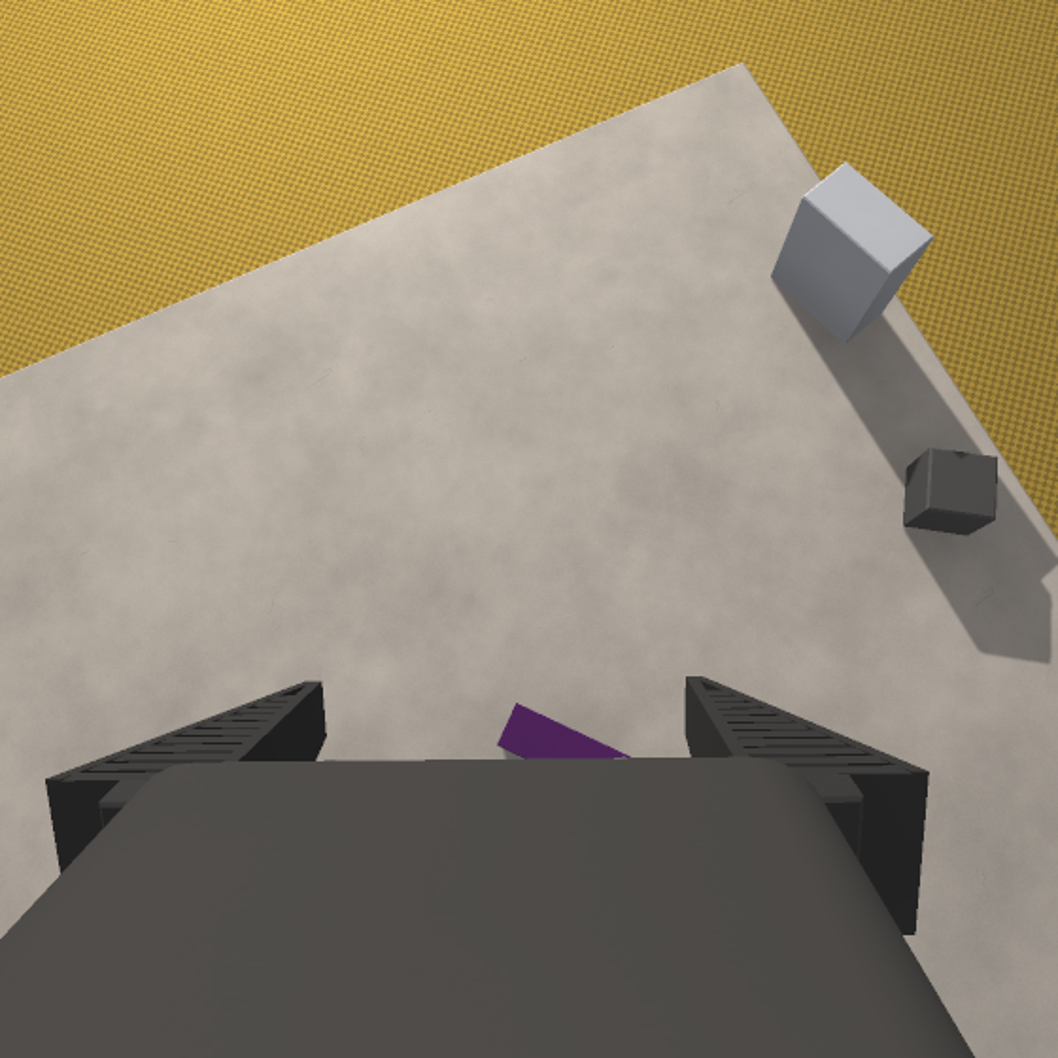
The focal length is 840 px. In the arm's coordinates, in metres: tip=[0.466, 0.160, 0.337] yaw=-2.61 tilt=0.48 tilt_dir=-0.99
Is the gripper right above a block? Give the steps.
Block: at (548, 739)
Going straight down, the gripper lands at: (551, 736)
Gap right in the picture: about -0.001 m
Gap up in the picture: about -0.002 m
Picture right, in the arm's axes = (cos(yaw), sin(yaw)) = (cos(-2.61), sin(-2.61)) = (-0.862, -0.507)
Picture up, in the arm's axes = (-sin(yaw), cos(yaw)) = (0.507, -0.862)
Move = gap right * picture right + gap up * picture up = -0.001 * (-0.862, -0.507) + (-0.002) * (0.507, -0.862) = (0.000, 0.002) m
Goal = tip + move = (0.466, 0.160) + (0.000, 0.002) = (0.466, 0.162) m
Distance to move = sqrt(0.000^2 + 0.002^2) = 0.002 m
Lined up (within 0.02 m)? 0.002 < 0.02, so yes
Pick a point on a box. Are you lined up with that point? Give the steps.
Box: at (849, 252)
Going straight down, the gripper lands at: (551, 736)
Gap right in the picture: about 0.156 m
Gap up in the picture: about 0.238 m
Picture right, in the arm's axes = (cos(yaw), sin(yaw)) = (cos(-2.61), sin(-2.61)) = (-0.862, -0.507)
Picture up, in the arm's axes = (-sin(yaw), cos(yaw)) = (0.507, -0.862)
Move = gap right * picture right + gap up * picture up = 0.156 * (-0.862, -0.507) + 0.238 * (0.507, -0.862) = (-0.014, -0.284) m
Goal = tip + move = (0.466, 0.160) + (-0.014, -0.284) = (0.452, -0.124) m
Distance to move = sqrt((-0.014)^2 + (-0.284)^2) = 0.284 m
Lined up (within 0.02 m)? 0.284 >= 0.02, so no
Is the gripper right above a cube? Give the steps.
Cube: at (951, 492)
Going straight down, the gripper lands at: (551, 736)
Gap right in the picture: about 0.204 m
Gap up in the picture: about 0.119 m
Picture right, in the arm's axes = (cos(yaw), sin(yaw)) = (cos(-2.61), sin(-2.61)) = (-0.862, -0.507)
Picture up, in the arm's axes = (-sin(yaw), cos(yaw)) = (0.507, -0.862)
Move = gap right * picture right + gap up * picture up = 0.204 * (-0.862, -0.507) + 0.119 * (0.507, -0.862) = (-0.116, -0.206) m
Goal = tip + move = (0.466, 0.160) + (-0.116, -0.206) = (0.350, -0.046) m
Distance to move = sqrt((-0.116)^2 + (-0.206)^2) = 0.236 m
Lined up (within 0.02 m)? 0.236 >= 0.02, so no
